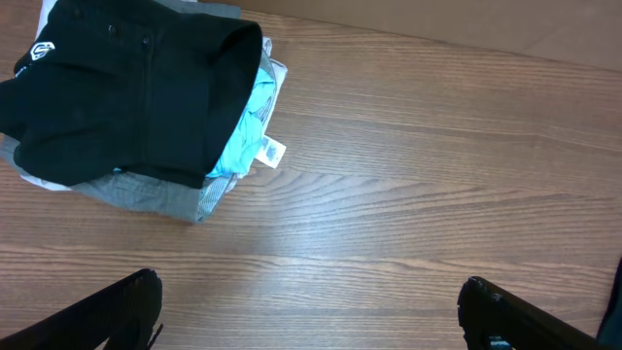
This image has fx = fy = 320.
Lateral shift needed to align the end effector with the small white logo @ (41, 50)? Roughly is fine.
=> left 26 centimetres
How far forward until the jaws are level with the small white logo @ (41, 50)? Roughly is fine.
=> 25 centimetres
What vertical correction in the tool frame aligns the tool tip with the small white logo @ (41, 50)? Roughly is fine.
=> up 5 centimetres
